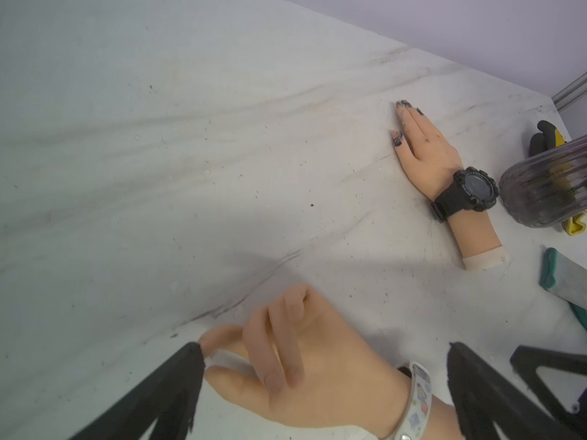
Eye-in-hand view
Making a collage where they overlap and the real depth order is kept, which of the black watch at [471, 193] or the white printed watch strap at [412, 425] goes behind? the black watch
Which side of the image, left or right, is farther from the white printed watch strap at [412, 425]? left
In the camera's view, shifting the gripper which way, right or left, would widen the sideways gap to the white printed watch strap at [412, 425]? left
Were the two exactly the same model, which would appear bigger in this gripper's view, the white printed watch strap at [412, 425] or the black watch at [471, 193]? the white printed watch strap
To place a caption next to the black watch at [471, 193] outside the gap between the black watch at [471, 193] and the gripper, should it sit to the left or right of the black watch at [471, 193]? right
